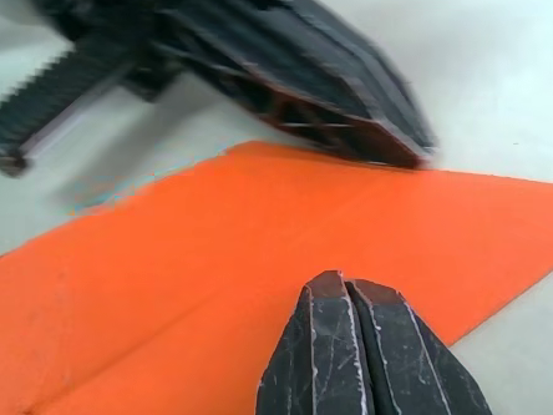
### What is the true 3D distance from the surface at (79,295) to the surface at (510,104) (inches)? A rough figure will do.
5 inches.

### Less than 2 inches between the lens and the surface at (79,295)? Yes or no?
No.

### Please report the distance between the lens and the surface at (351,38). Answer in inches. A rough figure will do.
5 inches.

### How far from the surface at (351,38) is the surface at (247,263) (inches)? A rough figure will do.
2 inches.

